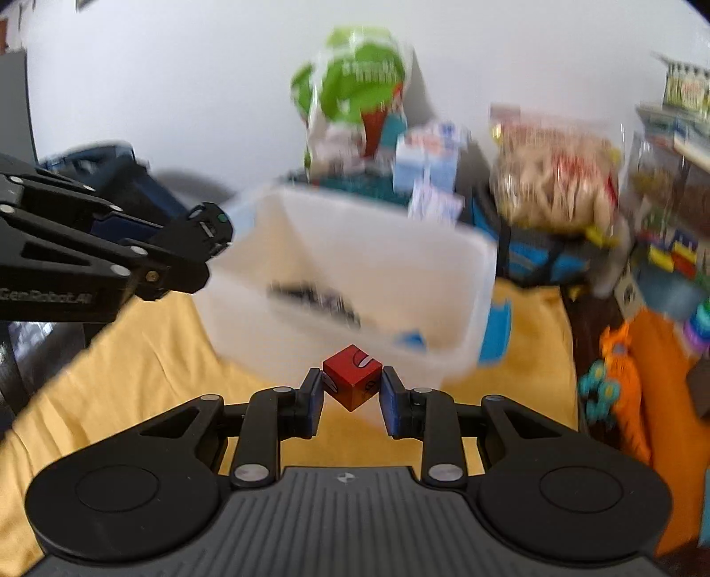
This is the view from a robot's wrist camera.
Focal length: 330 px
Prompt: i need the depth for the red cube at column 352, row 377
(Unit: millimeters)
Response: 125 mm

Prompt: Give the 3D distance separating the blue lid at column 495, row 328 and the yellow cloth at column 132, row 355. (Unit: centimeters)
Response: 39.4 cm

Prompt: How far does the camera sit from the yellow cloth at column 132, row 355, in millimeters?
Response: 333 mm

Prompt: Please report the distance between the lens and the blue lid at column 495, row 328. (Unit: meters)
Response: 0.259 m

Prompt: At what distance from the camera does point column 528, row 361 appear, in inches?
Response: 13.5 in

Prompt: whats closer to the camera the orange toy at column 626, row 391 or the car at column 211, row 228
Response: the car

